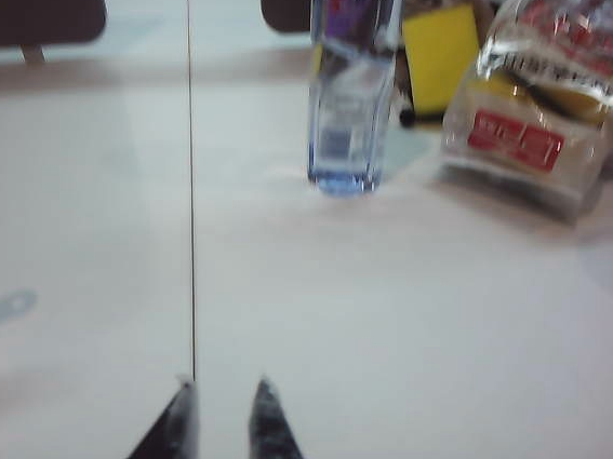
Do I correct left or right to get aligned with the plastic bag at <528, 118>? Answer in JSON.
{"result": "right"}

Quick check: fingertips to the plastic bag at <528, 118>, along the approach axis, how far in cm? Answer in JSON.
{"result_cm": 27.7}

